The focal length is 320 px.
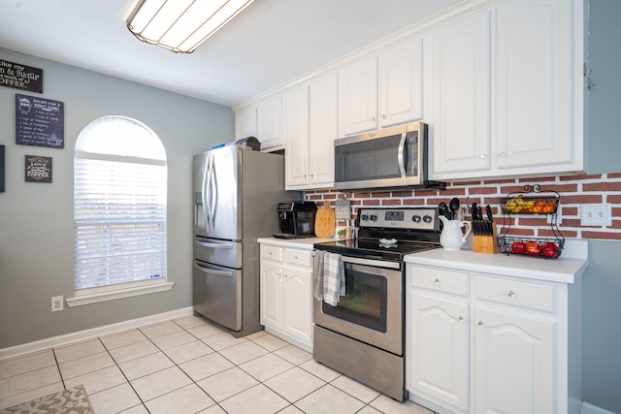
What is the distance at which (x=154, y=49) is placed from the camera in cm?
248

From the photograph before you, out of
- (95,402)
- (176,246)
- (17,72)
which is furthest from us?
(176,246)

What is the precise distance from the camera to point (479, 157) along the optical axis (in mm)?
1871

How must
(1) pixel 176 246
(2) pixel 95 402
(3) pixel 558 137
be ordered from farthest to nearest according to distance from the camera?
(1) pixel 176 246, (2) pixel 95 402, (3) pixel 558 137

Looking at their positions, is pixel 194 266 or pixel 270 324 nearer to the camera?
pixel 270 324

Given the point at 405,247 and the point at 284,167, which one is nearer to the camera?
the point at 405,247

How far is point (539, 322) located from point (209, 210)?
2720 millimetres

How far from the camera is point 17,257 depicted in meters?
2.55

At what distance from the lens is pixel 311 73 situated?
286cm

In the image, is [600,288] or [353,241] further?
[353,241]

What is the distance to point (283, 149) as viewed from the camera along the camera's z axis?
329 cm

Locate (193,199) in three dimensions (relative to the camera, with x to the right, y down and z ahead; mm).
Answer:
(-1298, -86, 3521)

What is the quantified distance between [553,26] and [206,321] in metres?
3.58

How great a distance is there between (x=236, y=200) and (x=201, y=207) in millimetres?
687

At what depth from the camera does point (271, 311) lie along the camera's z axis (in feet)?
9.42

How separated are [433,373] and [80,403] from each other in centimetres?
209

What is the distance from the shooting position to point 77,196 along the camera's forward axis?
285 centimetres

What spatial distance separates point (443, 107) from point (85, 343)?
3.44 m

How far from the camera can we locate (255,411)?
1832 millimetres

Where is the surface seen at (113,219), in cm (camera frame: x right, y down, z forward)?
(-189, 12, 304)

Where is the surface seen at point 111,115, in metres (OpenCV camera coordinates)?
(-1.89, -0.86, 3.01)

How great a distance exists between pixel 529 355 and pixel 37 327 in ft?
11.5

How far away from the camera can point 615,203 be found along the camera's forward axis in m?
1.66
